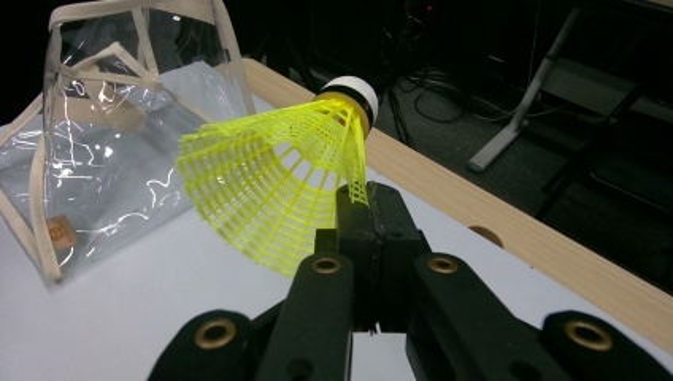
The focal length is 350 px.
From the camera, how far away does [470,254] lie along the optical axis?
36.2cm

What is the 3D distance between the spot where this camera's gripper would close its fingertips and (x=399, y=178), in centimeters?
36.5

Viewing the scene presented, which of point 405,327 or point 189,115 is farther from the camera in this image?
point 189,115

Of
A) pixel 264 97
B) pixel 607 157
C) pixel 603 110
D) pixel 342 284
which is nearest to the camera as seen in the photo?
pixel 342 284

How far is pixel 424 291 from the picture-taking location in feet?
0.221

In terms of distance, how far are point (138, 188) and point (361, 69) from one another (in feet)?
5.032

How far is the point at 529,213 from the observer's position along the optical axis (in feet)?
4.232

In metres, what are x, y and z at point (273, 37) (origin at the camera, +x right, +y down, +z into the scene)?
(-0.274, -0.688, 1.534)

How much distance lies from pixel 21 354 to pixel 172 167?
8.80 inches

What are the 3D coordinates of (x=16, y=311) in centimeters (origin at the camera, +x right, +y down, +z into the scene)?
(-27.3, 10.4, 29.4)

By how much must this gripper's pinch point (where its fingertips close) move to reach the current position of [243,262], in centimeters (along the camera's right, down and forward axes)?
(-9.9, 6.3, 22.8)

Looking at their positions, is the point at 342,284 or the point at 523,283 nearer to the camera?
the point at 342,284

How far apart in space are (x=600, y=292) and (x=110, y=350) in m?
0.474

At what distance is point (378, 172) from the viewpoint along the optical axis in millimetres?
474

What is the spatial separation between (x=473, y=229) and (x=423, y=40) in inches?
68.80

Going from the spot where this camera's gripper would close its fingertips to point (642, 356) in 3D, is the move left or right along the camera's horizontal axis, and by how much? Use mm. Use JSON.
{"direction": "right", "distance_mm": 37}

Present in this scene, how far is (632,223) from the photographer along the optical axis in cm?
130.0

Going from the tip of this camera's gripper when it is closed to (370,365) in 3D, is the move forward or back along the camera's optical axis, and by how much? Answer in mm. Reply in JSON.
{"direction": "forward", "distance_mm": 171}

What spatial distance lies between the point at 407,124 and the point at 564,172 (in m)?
0.684

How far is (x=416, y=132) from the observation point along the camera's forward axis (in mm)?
1592

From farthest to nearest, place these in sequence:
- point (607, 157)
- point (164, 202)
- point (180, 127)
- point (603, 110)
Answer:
point (603, 110) → point (607, 157) → point (180, 127) → point (164, 202)

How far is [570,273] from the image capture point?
37.9 cm

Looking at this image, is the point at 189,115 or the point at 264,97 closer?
the point at 189,115

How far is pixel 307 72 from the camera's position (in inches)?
61.34

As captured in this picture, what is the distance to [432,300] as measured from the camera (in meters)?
0.064

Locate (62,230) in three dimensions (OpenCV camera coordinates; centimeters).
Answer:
(-25.6, 3.7, 32.1)

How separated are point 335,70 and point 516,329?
1.909 metres
